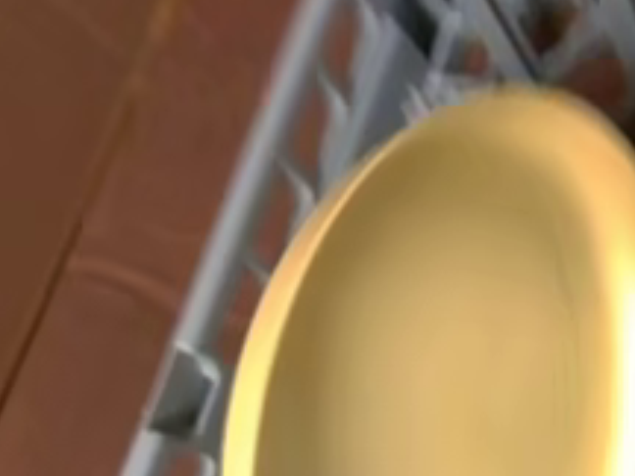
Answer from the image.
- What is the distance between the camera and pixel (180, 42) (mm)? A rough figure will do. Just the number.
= 548
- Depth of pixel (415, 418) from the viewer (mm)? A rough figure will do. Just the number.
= 251
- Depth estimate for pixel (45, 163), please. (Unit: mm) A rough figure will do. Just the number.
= 506
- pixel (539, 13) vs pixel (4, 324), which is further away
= pixel (4, 324)
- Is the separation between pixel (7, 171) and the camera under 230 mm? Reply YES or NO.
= NO
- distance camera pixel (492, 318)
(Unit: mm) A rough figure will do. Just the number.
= 267
